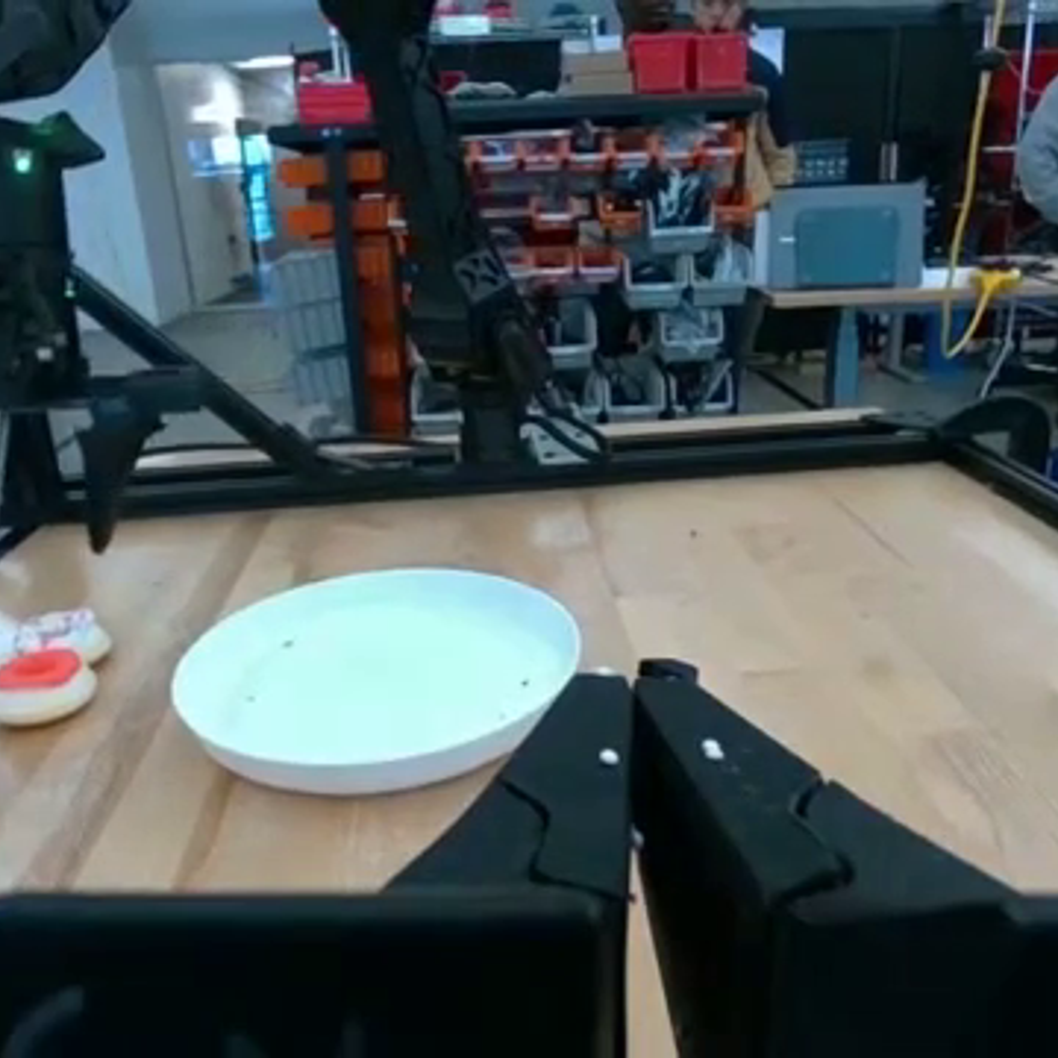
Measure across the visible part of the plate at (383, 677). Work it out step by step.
Physical span ≈ 18.6 cm
Edge pixels: (181, 715), (578, 649)
Span in pixels = √((578 − 181)² + (715 − 649)²) = 402 px
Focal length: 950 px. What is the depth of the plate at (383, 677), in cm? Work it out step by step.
Depth = focal length × physical span ÷ span in pixels = 950 × 18.6 ÷ 402 = 44.0 cm
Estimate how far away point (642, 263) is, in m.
2.304
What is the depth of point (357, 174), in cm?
252.3
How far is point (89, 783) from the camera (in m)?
0.413
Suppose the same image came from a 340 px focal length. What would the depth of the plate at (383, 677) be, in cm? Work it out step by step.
Depth = focal length × physical span ÷ span in pixels = 340 × 18.6 ÷ 402 = 15.7 cm
